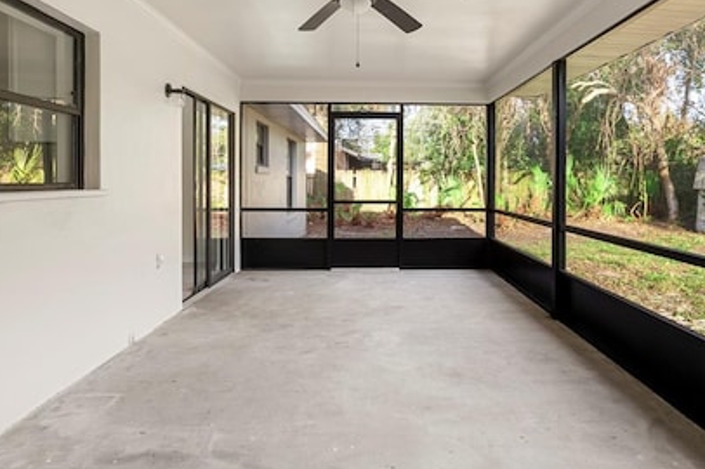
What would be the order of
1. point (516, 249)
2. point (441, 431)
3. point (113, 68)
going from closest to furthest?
1. point (441, 431)
2. point (113, 68)
3. point (516, 249)

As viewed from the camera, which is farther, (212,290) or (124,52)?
(212,290)

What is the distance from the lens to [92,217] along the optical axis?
350 cm

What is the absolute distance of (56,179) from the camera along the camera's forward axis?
3299mm

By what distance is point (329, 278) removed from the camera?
21.6 ft

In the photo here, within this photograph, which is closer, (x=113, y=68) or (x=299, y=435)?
(x=299, y=435)

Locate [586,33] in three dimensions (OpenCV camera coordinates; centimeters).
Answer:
(191, -164, 371)

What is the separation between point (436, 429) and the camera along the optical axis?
8.51 feet

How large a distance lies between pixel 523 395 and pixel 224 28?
156 inches

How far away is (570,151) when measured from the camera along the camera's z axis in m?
4.34

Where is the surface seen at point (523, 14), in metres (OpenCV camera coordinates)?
(1.46, -1.88, 3.91)

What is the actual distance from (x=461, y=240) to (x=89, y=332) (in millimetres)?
4996

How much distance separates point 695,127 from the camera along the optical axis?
125 inches

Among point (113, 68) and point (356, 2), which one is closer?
point (356, 2)

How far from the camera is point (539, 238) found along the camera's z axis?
17.4 feet

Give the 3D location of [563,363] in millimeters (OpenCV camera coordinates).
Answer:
(1495, 904, 3401)

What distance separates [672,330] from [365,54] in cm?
406

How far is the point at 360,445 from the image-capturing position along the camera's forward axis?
2.49 metres

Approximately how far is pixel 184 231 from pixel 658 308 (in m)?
4.59

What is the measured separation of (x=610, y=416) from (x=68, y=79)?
12.8 feet

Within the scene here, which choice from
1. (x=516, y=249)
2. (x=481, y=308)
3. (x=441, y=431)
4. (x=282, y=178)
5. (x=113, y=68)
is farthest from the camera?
(x=282, y=178)

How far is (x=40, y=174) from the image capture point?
3.16m

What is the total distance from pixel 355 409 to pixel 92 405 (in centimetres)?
149
